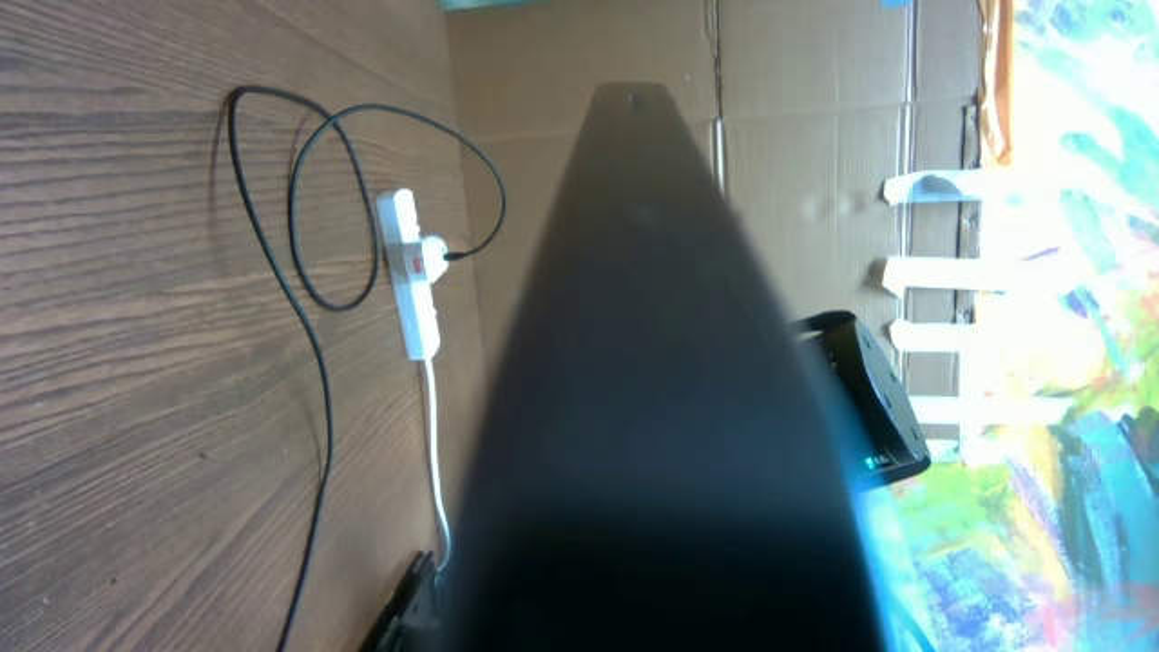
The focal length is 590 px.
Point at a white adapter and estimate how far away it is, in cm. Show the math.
Pixel: (417, 254)
Edge pixels: (403, 188), (436, 352)
Apparent size = sqrt((436 - 403)^2 + (352 - 188)^2) = 167 px
True size ≈ 20.7 cm
Depth = focal length * true size / apparent size = 590 * 20.7 / 167 = 73.1 cm
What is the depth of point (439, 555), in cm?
78.4
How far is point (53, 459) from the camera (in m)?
0.28
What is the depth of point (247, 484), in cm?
42.1
